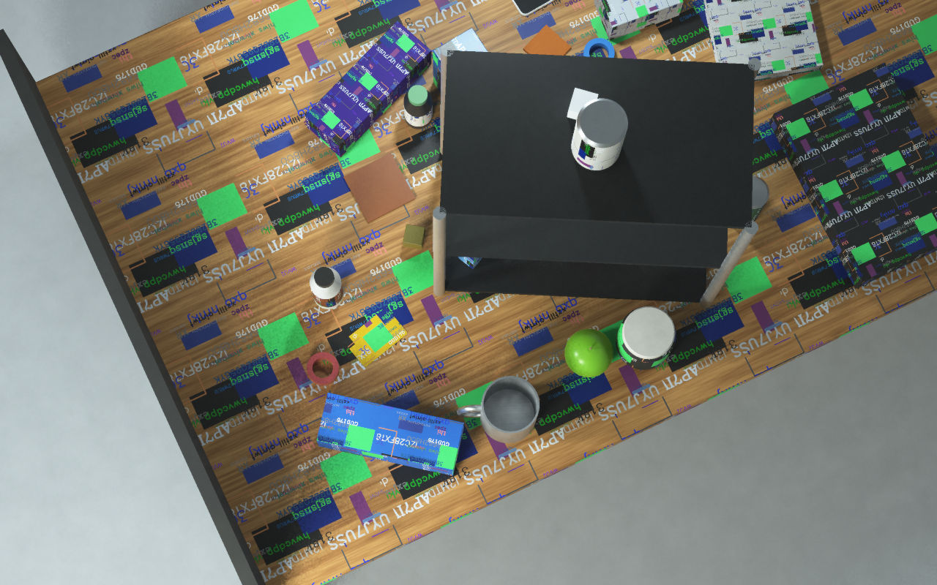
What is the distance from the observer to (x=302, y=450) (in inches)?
130.55

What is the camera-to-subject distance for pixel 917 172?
3.362m

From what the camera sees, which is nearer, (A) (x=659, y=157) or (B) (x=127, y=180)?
(A) (x=659, y=157)

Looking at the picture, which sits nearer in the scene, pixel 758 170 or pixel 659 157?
pixel 659 157

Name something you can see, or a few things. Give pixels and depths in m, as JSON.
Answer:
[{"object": "bottle", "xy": [326, 287], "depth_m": 3.245}, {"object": "tile", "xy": [379, 187], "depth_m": 3.398}]

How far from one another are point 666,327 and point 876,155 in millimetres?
442

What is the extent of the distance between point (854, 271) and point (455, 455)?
0.683 m

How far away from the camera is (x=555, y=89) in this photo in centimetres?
290.4

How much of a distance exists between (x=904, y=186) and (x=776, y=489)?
0.796 metres

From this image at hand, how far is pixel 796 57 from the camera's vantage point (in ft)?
11.239

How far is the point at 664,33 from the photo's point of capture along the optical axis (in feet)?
11.349

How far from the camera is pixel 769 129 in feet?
11.252

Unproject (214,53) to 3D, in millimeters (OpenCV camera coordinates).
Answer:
(-405, -382, 3442)

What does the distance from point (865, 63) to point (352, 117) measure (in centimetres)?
82.7

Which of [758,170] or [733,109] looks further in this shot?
[758,170]

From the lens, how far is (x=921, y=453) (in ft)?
12.995

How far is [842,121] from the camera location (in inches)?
132.96

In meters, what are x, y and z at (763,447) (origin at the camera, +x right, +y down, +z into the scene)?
(0.540, 0.285, 3.959)
